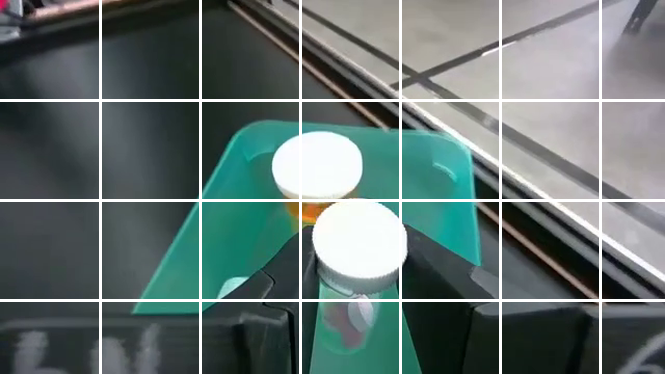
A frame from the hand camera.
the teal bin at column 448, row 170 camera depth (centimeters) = 18.0
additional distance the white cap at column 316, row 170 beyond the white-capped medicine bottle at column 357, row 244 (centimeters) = 8.1
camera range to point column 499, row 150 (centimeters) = 155.0
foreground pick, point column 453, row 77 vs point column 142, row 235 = point column 142, row 235
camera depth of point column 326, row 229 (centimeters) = 9.2
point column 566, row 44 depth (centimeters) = 217.6
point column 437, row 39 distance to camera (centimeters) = 237.0
